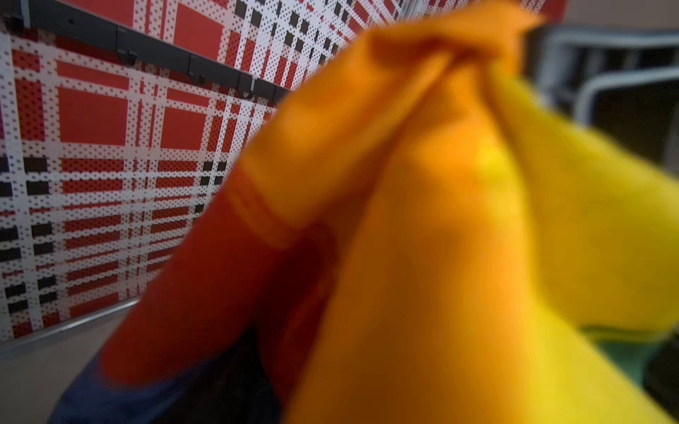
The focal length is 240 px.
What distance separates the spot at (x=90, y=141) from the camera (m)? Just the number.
0.341
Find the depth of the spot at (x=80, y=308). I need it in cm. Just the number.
45.0
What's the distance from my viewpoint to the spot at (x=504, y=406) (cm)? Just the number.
3.6
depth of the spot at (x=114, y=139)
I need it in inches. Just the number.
14.2
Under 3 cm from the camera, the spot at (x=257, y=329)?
no
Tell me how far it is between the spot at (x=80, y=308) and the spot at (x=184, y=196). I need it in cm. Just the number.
26.5
